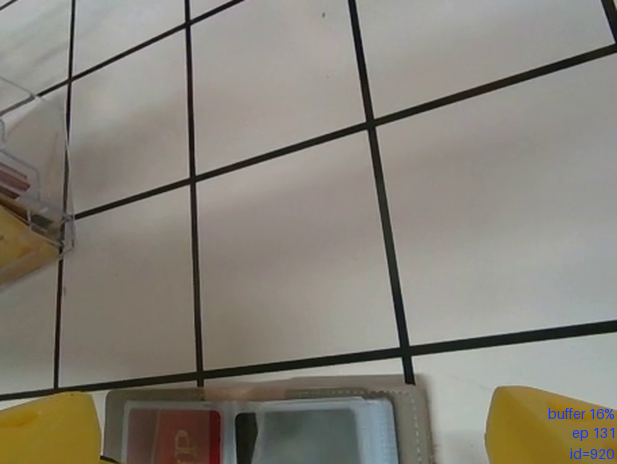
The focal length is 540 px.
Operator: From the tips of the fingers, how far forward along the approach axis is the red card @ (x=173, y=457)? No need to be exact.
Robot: ~10 cm
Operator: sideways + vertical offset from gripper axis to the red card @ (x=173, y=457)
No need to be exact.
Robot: 5 cm to the left, then 13 cm down
